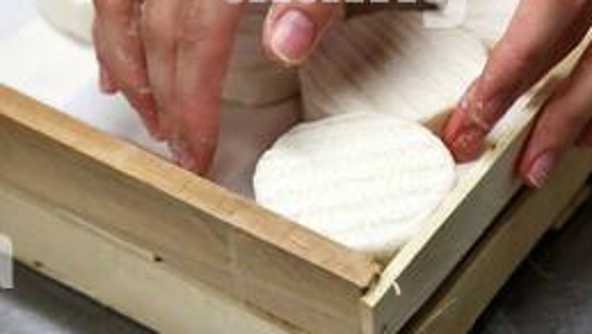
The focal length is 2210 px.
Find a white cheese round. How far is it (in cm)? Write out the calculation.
Position in the image: (357, 179)
Endpoints: (254, 177), (453, 184)
Size in the image = √((453 - 254)² + (184 - 177)²) = 199 px
Actual size ≈ 6.8 cm
Distance from the camera = focal length × actual size / size in the image = 2210 × 6.8 / 199 = 75.5 cm
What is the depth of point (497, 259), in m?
0.777
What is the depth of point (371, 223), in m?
0.738
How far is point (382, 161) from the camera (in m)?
0.761
